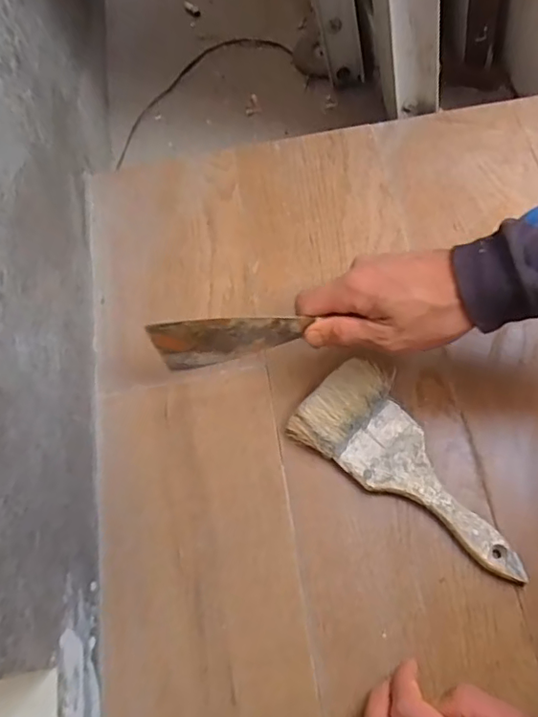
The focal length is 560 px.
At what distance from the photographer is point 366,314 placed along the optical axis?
372 millimetres

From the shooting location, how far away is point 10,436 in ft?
1.16

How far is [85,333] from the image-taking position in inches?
19.67

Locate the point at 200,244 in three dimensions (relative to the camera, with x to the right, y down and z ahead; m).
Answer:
(-0.066, -0.112, 0.545)

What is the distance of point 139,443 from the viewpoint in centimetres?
47.2

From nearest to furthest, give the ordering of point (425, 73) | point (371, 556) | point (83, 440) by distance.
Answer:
point (371, 556), point (83, 440), point (425, 73)

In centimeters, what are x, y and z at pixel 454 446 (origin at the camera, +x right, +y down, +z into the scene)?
(14.9, 7.0, 43.9)

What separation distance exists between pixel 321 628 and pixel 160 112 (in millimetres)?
649

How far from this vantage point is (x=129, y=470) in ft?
1.52

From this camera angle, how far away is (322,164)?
563 millimetres

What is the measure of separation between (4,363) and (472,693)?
1.191 feet

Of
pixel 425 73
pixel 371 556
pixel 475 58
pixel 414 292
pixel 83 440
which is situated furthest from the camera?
pixel 475 58

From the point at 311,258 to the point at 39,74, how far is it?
0.30 meters

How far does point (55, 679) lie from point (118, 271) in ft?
1.10

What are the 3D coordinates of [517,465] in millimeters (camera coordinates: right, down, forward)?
(196, 84, 429)

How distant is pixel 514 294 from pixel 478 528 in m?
0.18

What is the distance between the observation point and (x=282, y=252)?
53.0 centimetres

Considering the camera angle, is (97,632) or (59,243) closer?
(97,632)

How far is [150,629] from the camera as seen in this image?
0.42m

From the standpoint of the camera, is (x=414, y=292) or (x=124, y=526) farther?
(x=124, y=526)

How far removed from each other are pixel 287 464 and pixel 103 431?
15.8cm

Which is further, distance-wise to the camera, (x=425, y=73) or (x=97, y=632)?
(x=425, y=73)

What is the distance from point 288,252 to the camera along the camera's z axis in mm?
529
